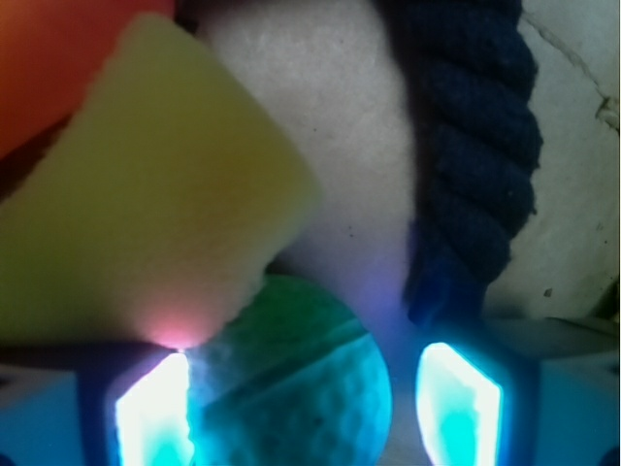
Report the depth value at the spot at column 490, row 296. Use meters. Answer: roughly 0.060 meters
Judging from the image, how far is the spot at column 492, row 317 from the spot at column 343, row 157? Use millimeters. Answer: roughly 43 millimeters
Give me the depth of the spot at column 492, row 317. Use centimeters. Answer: roughly 6.1 centimeters
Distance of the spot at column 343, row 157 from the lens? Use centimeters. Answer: roughly 5.3 centimeters
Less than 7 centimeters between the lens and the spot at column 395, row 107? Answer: yep
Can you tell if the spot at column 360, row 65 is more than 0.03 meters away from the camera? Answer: yep
